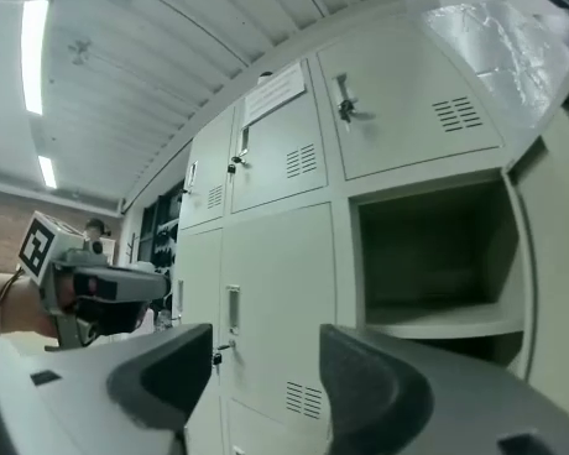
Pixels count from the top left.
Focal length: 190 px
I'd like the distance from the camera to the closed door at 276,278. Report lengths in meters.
0.345 meters

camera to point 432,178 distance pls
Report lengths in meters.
0.233 meters

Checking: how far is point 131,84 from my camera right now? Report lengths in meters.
1.195 meters

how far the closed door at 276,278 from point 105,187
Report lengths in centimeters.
480.5 centimeters

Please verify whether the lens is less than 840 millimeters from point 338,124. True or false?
true

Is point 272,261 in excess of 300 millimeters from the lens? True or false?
true

